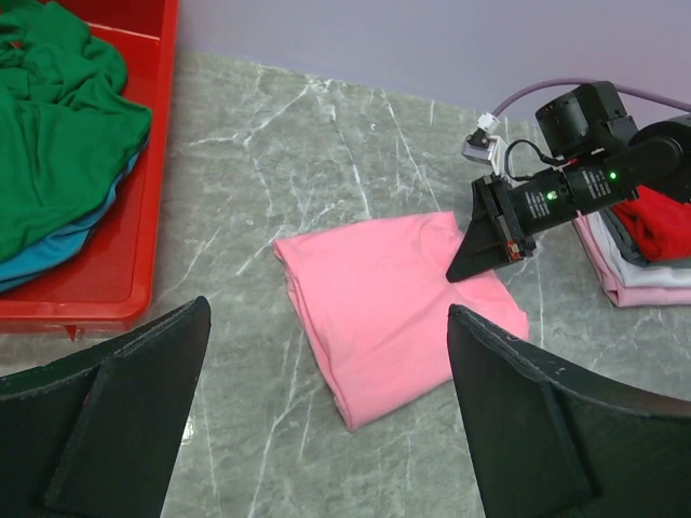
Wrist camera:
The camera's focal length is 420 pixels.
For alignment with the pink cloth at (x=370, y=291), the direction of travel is right.
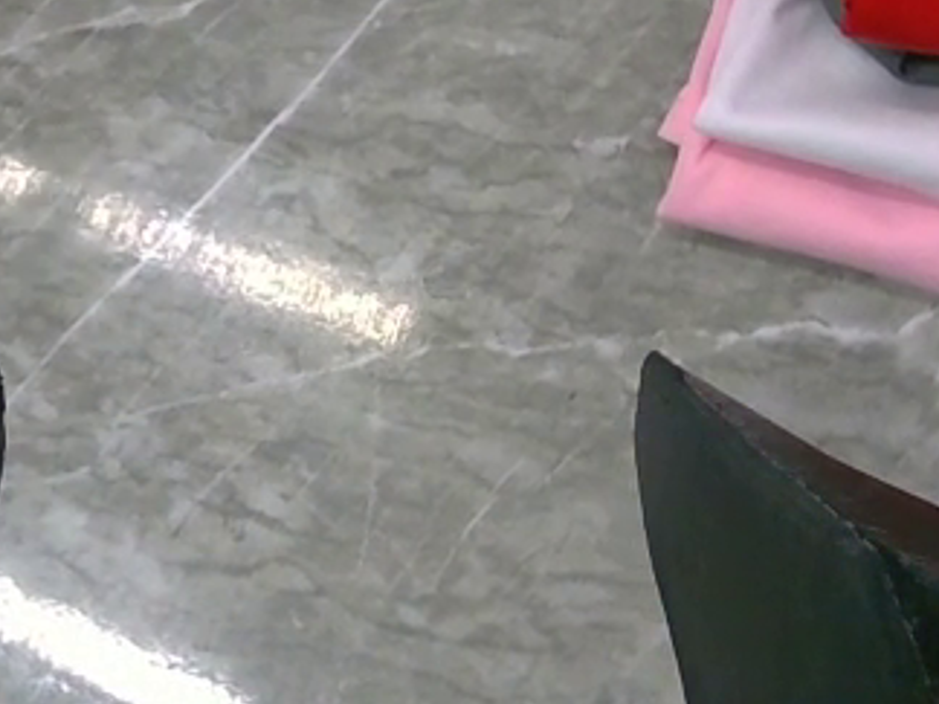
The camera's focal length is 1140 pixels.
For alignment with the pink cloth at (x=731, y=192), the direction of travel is right.
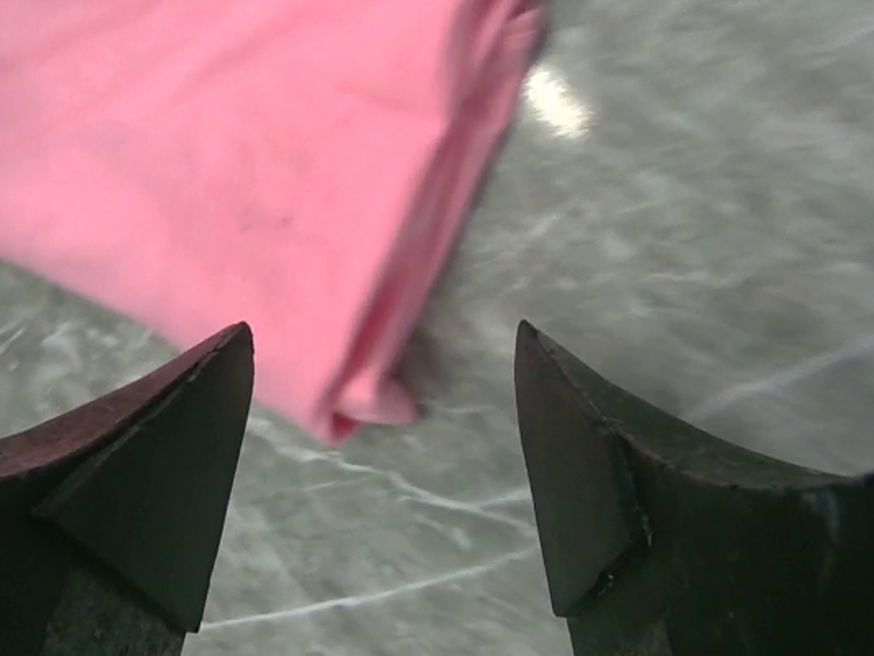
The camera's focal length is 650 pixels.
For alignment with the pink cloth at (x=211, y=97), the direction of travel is left.
